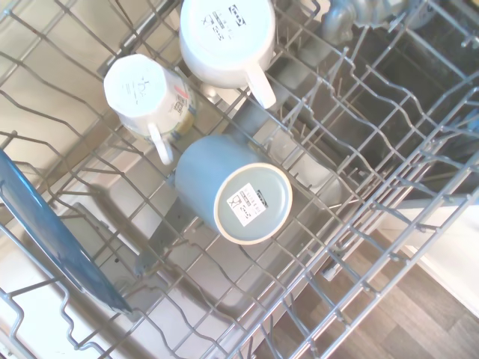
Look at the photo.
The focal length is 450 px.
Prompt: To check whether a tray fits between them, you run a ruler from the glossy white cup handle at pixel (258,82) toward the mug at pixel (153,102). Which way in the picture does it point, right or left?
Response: Left.

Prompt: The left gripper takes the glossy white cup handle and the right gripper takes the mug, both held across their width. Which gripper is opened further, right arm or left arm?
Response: Right arm.

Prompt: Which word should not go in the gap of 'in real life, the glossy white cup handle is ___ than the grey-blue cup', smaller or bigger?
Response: Bigger.

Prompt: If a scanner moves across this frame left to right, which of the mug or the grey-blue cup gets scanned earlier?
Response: The mug.

